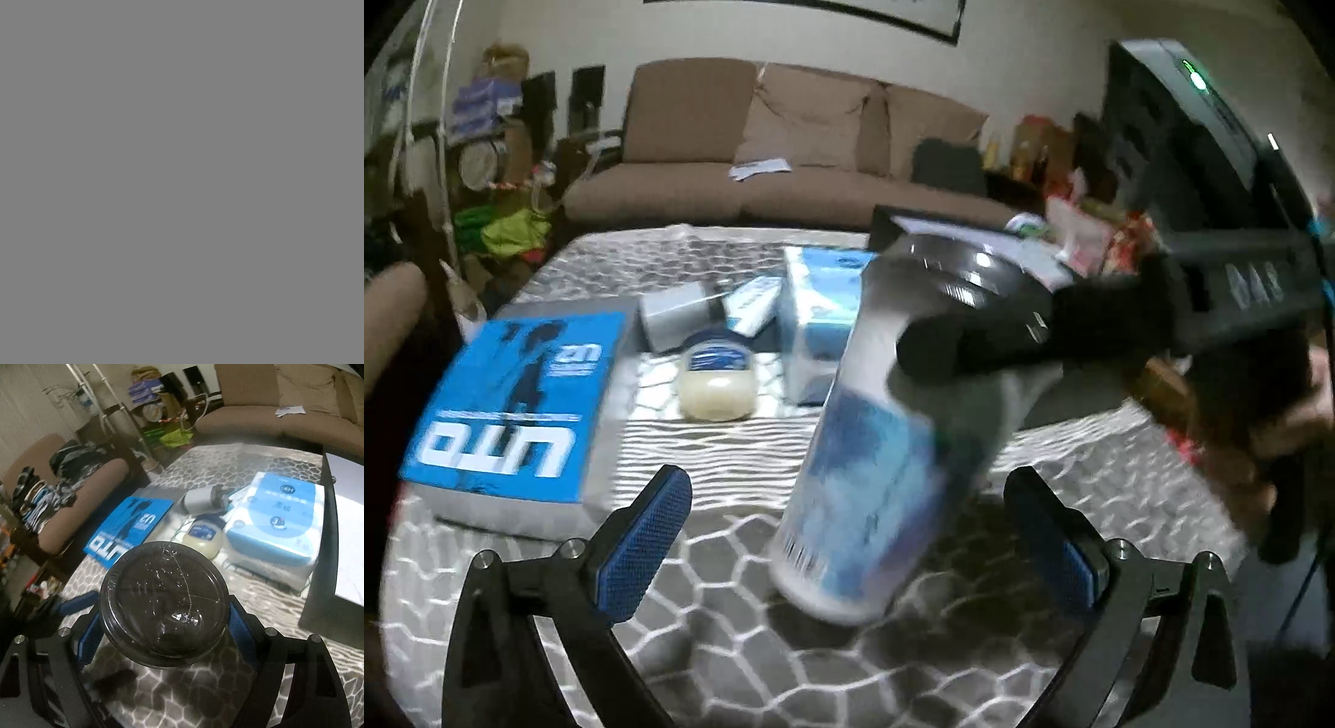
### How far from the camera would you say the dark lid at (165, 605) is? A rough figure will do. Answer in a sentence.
The dark lid at (165, 605) is at a depth of 83 mm.

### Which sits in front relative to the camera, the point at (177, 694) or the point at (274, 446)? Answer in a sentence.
The point at (177, 694) and the point at (274, 446) differ in depth, and the closer of them is the point at (177, 694).

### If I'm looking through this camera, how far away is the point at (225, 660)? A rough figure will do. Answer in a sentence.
The distance between the lens and the point at (225, 660) is 195 mm.

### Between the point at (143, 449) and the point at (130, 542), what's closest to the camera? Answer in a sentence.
Of the point at (143, 449) and the point at (130, 542), the lower depth value goes to the point at (130, 542).

